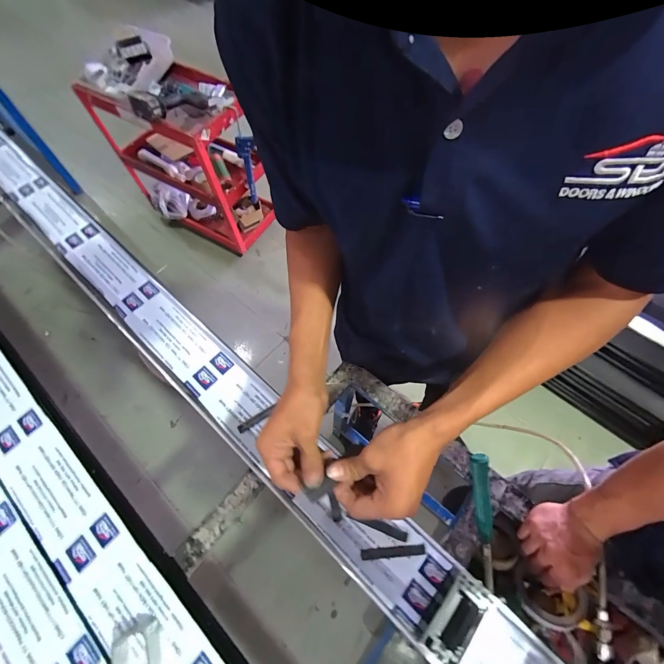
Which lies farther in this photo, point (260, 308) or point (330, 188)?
point (260, 308)

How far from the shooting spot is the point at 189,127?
3.905ft

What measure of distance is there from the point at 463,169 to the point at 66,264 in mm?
822

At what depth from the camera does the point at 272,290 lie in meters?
1.694

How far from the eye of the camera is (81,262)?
2.327ft

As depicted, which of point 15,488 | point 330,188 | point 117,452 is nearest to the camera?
point 330,188

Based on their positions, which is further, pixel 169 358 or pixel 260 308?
pixel 260 308

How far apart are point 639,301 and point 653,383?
1.353 meters

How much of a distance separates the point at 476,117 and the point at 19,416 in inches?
31.22

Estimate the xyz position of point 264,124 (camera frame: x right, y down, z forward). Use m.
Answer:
(-0.061, -0.187, 0.291)

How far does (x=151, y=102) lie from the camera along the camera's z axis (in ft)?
3.450

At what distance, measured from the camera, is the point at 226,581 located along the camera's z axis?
42.56 inches

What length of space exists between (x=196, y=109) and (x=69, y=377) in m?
1.281

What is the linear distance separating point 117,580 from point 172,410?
3.439ft

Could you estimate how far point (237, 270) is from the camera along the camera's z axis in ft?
5.766

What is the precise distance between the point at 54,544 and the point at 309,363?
480 mm

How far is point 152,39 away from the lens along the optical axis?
119.1 cm

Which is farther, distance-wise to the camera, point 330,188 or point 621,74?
point 330,188

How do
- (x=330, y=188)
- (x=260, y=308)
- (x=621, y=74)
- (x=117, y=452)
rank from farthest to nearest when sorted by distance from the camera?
(x=260, y=308) > (x=117, y=452) > (x=330, y=188) > (x=621, y=74)

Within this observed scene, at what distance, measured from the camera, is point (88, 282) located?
27.06 inches

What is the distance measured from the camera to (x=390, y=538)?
493 mm

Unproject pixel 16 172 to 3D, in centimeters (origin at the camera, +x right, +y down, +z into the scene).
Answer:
(-79.2, -40.1, 80.9)

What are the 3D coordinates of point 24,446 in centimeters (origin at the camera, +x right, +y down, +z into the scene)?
(-51.9, 19.3, 54.4)
